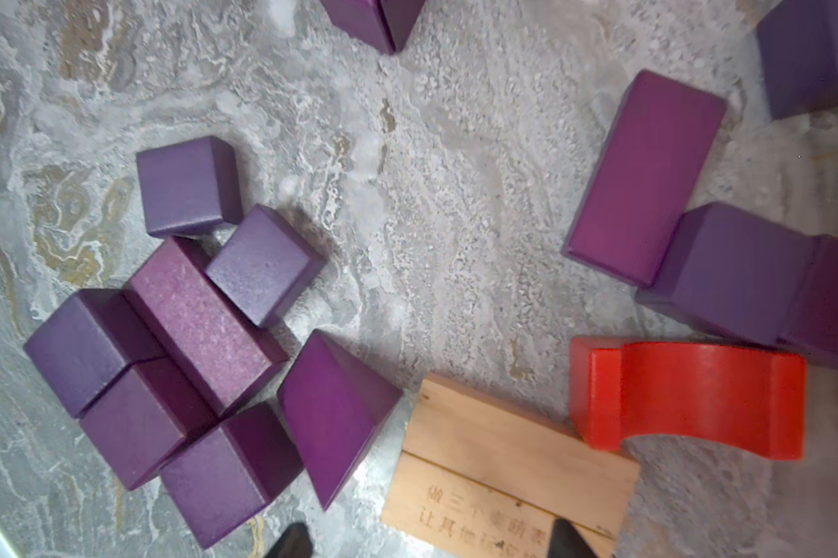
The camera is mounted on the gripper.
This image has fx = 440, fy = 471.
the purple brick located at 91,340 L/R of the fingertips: left
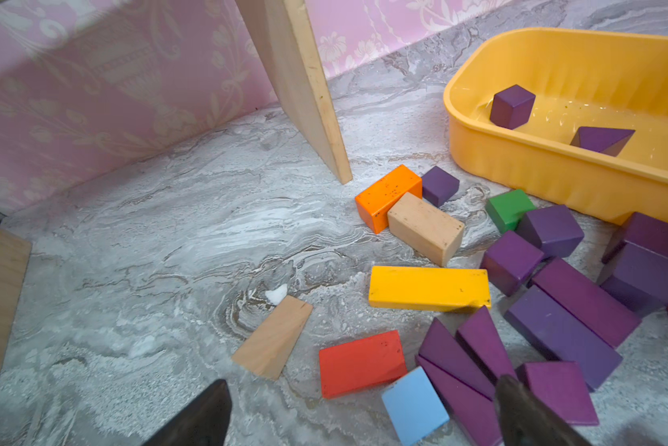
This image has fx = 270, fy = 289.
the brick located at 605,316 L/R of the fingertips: right
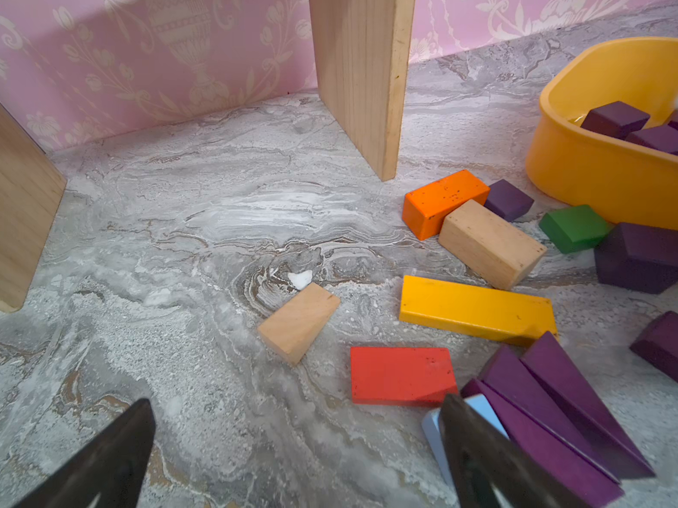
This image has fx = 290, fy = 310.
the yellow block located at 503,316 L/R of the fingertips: right
